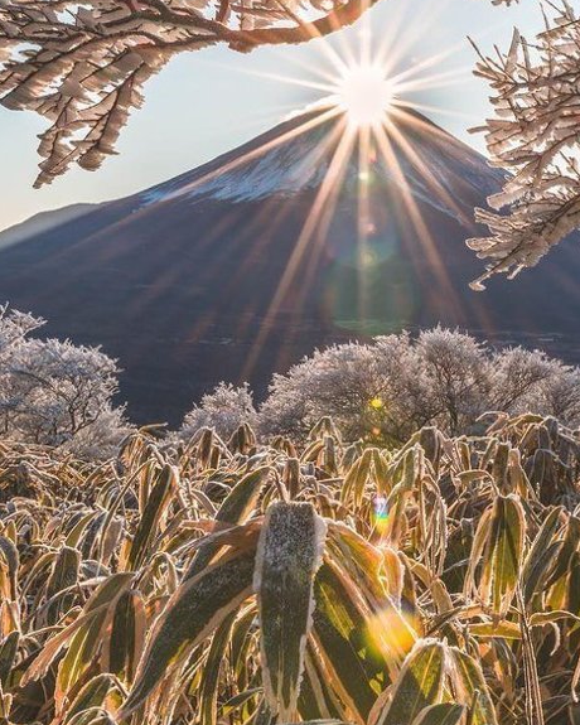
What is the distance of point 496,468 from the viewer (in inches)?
109

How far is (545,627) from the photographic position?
154 centimetres

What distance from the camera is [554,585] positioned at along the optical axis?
1606mm

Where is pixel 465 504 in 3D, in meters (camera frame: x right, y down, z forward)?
(0.56, 0.44, 2.52)

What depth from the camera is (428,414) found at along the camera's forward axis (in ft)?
70.3

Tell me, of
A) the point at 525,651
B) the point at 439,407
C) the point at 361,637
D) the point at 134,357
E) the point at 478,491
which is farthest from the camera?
the point at 134,357

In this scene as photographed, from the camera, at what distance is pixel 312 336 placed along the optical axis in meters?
68.9

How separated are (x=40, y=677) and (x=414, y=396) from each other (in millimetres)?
20981

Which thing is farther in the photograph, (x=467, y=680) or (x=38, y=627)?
(x=38, y=627)

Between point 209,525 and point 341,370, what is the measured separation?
2270 centimetres

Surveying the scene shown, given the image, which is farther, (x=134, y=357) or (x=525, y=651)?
(x=134, y=357)

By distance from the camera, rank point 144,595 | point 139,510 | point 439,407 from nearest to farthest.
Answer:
point 144,595
point 139,510
point 439,407

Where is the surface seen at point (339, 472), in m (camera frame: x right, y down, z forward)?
(0.20, 0.40, 3.06)

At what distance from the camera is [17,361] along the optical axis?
84.4 feet

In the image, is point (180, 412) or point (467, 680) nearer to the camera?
point (467, 680)

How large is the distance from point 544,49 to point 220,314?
237ft

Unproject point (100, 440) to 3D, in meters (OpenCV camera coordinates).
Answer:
(-5.89, 2.33, 26.23)

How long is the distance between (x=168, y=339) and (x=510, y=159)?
6497cm

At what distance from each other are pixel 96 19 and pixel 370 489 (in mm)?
1670

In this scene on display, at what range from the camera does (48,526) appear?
8.55 ft

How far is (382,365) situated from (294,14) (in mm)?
20273

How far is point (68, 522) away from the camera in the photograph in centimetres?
271

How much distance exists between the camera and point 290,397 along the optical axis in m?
24.3
